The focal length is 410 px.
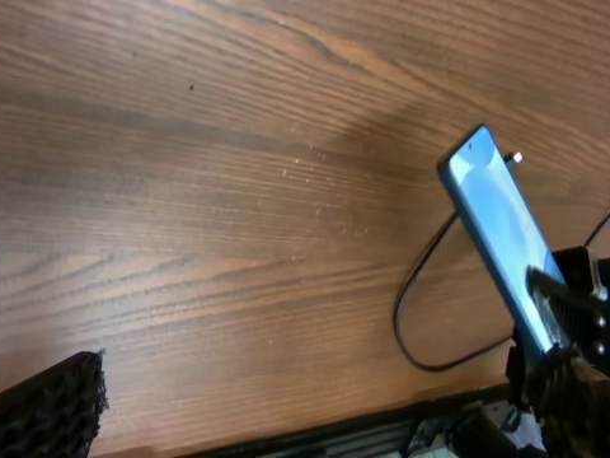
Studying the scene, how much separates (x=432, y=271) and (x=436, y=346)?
12.0 cm

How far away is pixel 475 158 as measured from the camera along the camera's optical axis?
242mm

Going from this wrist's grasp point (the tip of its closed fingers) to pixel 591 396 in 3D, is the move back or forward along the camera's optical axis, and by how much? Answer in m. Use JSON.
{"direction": "back", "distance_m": 0.022}

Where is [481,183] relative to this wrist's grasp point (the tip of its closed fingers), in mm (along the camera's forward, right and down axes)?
(143, 103, -60)

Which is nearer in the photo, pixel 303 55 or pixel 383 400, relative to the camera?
pixel 303 55

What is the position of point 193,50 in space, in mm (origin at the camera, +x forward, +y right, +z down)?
(228, -62, -99)

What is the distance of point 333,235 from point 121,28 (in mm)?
203

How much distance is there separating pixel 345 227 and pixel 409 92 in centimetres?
11.4

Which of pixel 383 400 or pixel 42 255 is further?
pixel 383 400

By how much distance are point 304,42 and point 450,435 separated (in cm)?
51.1

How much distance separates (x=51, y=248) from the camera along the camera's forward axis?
0.242 meters

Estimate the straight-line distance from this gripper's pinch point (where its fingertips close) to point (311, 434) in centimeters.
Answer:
39.0

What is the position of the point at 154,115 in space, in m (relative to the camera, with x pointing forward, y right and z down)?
(0.234, -0.085, -0.065)

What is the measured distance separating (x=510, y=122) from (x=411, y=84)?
0.126m

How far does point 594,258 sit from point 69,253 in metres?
0.373

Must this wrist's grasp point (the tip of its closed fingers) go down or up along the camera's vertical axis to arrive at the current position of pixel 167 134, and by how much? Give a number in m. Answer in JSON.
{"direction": "up", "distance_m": 0.089}

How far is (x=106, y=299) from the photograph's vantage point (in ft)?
0.890

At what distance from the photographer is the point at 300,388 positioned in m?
0.404

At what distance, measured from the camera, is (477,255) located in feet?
1.440

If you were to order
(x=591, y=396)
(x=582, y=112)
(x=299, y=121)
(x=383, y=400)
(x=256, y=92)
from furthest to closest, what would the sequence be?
(x=383, y=400)
(x=582, y=112)
(x=299, y=121)
(x=256, y=92)
(x=591, y=396)

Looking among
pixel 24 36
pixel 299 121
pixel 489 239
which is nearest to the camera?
pixel 24 36

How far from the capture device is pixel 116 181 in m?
0.241

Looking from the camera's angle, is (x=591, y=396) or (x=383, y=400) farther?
(x=383, y=400)

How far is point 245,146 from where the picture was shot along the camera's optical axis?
0.268 metres

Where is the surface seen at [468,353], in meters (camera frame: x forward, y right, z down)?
(0.525, 0.209, 0.159)

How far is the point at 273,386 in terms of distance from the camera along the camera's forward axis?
38.5 centimetres

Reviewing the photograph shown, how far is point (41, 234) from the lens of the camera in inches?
9.27
